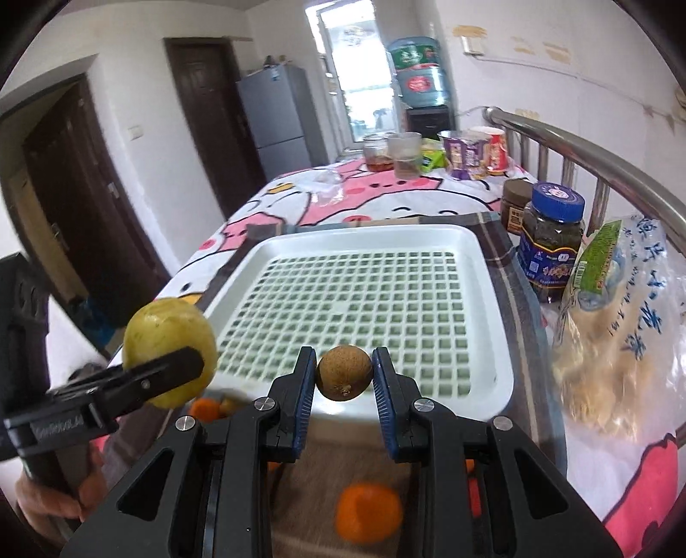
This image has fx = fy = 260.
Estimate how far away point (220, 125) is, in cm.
177.8
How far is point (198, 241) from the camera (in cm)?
170.6
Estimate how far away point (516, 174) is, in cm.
50.8
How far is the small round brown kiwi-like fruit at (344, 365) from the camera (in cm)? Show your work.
Real size ~ 2.5 cm
Opposite edges: (344, 344), (344, 401)
Apparent size = 401 - 344 = 57 px
Depth = focal length * real size / apparent size = 260 * 2.5 / 57 = 11.4 cm
